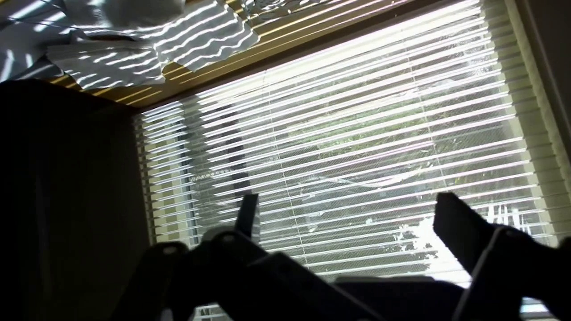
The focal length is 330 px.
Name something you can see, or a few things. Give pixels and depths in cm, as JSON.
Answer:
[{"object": "blinds", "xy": [357, 134], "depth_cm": 69.2}]

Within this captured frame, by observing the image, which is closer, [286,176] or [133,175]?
[286,176]

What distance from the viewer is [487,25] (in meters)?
0.605

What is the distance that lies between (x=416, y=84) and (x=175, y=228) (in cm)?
66.3

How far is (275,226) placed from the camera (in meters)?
0.748

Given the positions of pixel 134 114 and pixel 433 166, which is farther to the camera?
pixel 134 114

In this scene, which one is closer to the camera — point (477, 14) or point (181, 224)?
point (477, 14)

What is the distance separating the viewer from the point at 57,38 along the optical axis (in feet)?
1.696

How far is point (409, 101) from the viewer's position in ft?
2.156

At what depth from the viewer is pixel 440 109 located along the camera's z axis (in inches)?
24.87

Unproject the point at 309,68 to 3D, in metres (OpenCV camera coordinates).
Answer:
(0.049, -0.211, 0.736)

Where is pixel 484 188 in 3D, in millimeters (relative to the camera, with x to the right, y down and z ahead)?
(354, 47, 592)

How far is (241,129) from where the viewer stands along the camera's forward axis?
79.0 cm

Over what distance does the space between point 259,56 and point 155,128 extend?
14.18 inches

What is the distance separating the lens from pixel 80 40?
0.531m

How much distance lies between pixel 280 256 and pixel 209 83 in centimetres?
76.1

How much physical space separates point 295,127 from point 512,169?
424mm

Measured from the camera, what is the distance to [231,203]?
794mm
